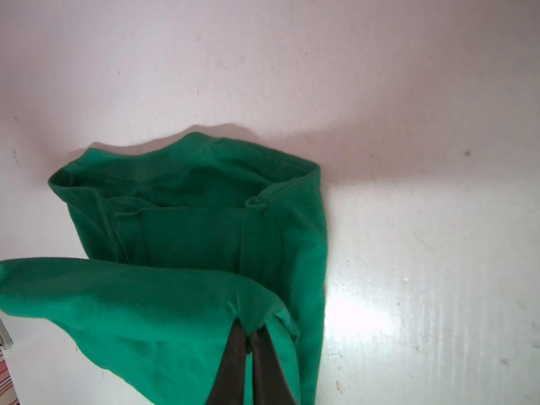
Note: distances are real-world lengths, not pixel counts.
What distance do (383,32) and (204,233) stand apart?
154 mm

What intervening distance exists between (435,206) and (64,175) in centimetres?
30.3

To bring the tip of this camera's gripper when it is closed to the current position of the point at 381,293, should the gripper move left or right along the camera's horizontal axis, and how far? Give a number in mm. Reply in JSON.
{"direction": "right", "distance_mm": 76}

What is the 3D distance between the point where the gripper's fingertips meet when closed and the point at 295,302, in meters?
0.063

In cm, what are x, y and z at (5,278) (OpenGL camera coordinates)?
(-20.7, -5.6, -15.7)

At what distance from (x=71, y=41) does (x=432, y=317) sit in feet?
1.108

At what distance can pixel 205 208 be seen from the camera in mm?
166

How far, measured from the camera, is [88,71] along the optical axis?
7.34 inches

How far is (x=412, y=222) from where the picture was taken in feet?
0.422

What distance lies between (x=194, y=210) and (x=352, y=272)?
11.5cm

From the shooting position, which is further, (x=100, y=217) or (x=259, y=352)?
(x=100, y=217)

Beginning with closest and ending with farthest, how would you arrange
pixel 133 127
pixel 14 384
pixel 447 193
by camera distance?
pixel 447 193 < pixel 133 127 < pixel 14 384

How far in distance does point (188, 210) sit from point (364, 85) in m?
0.137

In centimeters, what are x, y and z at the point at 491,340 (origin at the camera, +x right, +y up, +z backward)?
(11.2, -6.6, -12.9)

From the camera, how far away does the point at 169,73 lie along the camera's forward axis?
15.9 cm

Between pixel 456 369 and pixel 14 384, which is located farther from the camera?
pixel 14 384

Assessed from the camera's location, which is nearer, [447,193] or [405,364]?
[447,193]

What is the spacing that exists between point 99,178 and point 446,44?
0.856 ft

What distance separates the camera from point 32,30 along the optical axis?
0.667ft

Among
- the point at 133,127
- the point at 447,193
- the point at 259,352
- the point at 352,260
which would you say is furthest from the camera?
the point at 133,127

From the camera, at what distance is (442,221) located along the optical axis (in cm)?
12.4

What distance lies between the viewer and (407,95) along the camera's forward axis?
0.388 ft

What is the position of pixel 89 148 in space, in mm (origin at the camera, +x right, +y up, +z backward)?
(-173, 48, -200)

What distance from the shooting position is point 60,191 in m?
0.202

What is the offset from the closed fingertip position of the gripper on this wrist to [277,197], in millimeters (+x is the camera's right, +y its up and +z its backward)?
(14, 53, -44)

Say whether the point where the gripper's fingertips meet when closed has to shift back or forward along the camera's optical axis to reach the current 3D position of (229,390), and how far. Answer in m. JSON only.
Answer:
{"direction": "back", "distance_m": 0.035}

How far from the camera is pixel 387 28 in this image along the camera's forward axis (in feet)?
0.378
